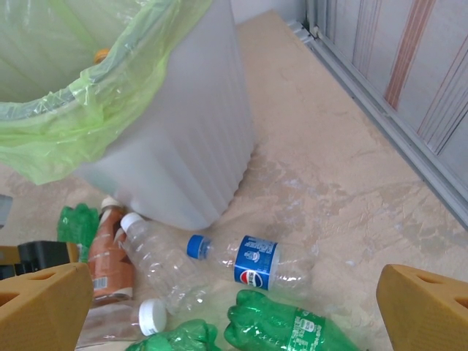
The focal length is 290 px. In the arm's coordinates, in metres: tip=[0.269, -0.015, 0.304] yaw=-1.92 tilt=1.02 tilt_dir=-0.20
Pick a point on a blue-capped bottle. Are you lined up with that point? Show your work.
Blue-capped bottle: at (262, 263)
Spot straight below the gripper: (291, 322)
Error right in the image ≈ -0.027 m
Error up in the image ≈ 0.059 m
Image right, in the arm's axes = (cos(yaw), sin(yaw)) = (cos(-1.92), sin(-1.92)) = (-0.342, -0.940)
Image up, in the arm's axes = (-sin(yaw), cos(yaw)) = (0.940, -0.342)
Move = error right × image right + error up × image up = -0.027 × (-0.342, -0.940) + 0.059 × (0.940, -0.342) = (0.065, 0.005) m
Goal = tip + move = (0.269, -0.015) + (0.065, 0.005) = (0.334, -0.010) m
Distance to move = √(0.065² + 0.005²) = 0.065 m
Lined up (within 0.02 m)? 0.065 ≥ 0.02, so no
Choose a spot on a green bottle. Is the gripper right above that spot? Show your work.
Green bottle: at (264, 325)
Spot straight below the gripper: (291, 322)
Error right in the image ≈ -0.029 m
Error up in the image ≈ -0.002 m
Image right, in the arm's axes = (cos(yaw), sin(yaw)) = (cos(-1.92), sin(-1.92)) = (-0.342, -0.940)
Image up, in the arm's axes = (-sin(yaw), cos(yaw)) = (0.940, -0.342)
Move = error right × image right + error up × image up = -0.029 × (-0.342, -0.940) + (-0.002) × (0.940, -0.342) = (0.008, 0.028) m
Goal = tip + move = (0.269, -0.015) + (0.008, 0.028) = (0.277, 0.013) m
Distance to move = √(0.008² + 0.028²) = 0.029 m
Lined up (within 0.02 m)? 0.029 ≥ 0.02, so no
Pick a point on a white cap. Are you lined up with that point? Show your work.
White cap: at (151, 314)
Spot straight below the gripper: (291, 322)
Error right in the image ≈ -0.160 m
Error up in the image ≈ 0.010 m
Image right, in the arm's axes = (cos(yaw), sin(yaw)) = (cos(-1.92), sin(-1.92)) = (-0.342, -0.940)
Image up, in the arm's axes = (-sin(yaw), cos(yaw)) = (0.940, -0.342)
Move = error right × image right + error up × image up = -0.160 × (-0.342, -0.940) + 0.010 × (0.940, -0.342) = (0.064, 0.147) m
Goal = tip + move = (0.269, -0.015) + (0.064, 0.147) = (0.333, 0.132) m
Distance to move = √(0.064² + 0.147²) = 0.160 m
Lined up (within 0.02 m)? 0.160 ≥ 0.02, so no
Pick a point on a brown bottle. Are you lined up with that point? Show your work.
Brown bottle: at (111, 268)
Spot straight below the gripper: (291, 322)
Error right in the image ≈ -0.223 m
Error up in the image ≈ 0.063 m
Image right, in the arm's axes = (cos(yaw), sin(yaw)) = (cos(-1.92), sin(-1.92)) = (-0.342, -0.940)
Image up, in the arm's axes = (-sin(yaw), cos(yaw)) = (0.940, -0.342)
Move = error right × image right + error up × image up = -0.223 × (-0.342, -0.940) + 0.063 × (0.940, -0.342) = (0.135, 0.188) m
Goal = tip + move = (0.269, -0.015) + (0.135, 0.188) = (0.404, 0.173) m
Distance to move = √(0.135² + 0.188²) = 0.231 m
Lined up (within 0.02 m)? 0.231 ≥ 0.02, so no
